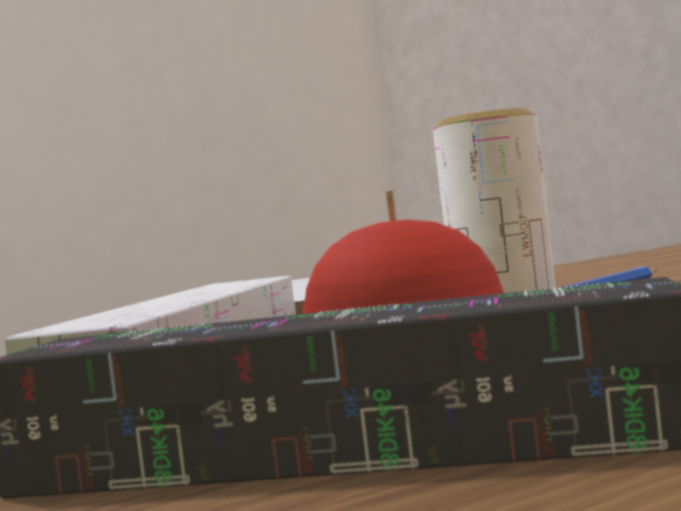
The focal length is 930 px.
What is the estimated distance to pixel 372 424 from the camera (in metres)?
0.24

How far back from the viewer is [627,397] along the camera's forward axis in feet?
0.75

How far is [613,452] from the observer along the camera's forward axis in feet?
0.76

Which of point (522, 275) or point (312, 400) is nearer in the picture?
point (312, 400)

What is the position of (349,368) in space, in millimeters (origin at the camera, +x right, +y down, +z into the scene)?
(2, 29, 241)

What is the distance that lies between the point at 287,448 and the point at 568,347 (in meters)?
0.08

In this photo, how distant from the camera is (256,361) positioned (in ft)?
0.80

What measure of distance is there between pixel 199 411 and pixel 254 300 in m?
0.22

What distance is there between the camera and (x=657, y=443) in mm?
228

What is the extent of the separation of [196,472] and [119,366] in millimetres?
35

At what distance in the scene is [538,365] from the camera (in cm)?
23.2

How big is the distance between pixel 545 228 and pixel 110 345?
37.6 centimetres

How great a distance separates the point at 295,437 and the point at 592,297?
85 millimetres

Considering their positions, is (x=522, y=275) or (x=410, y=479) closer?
(x=410, y=479)

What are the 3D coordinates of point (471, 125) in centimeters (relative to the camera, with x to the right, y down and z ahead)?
(8.0, -8.0, 56.9)

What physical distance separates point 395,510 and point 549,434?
0.05m

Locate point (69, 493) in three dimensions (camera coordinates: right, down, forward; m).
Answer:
(-0.074, 0.065, 0.257)

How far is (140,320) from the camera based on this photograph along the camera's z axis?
339 millimetres

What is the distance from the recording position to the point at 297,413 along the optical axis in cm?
24.4

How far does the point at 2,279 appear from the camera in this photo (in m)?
2.80
